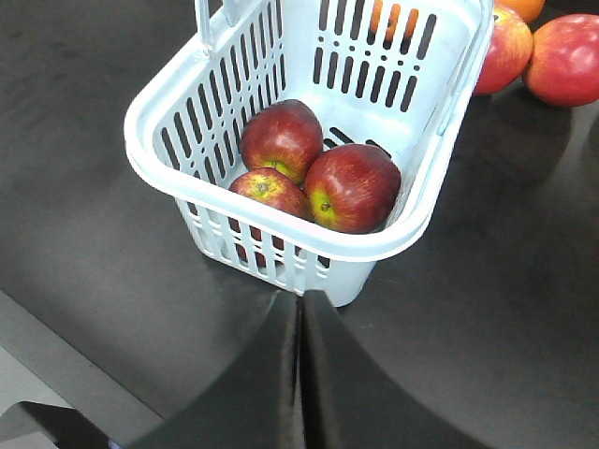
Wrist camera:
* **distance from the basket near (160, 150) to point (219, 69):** 8.7 cm
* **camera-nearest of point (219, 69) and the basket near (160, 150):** the basket near (160, 150)
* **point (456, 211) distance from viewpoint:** 45.1 cm
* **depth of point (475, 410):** 34.9 cm
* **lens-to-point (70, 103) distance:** 50.4 cm
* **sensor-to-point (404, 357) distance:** 36.8 cm
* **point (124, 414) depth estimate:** 33.0 cm
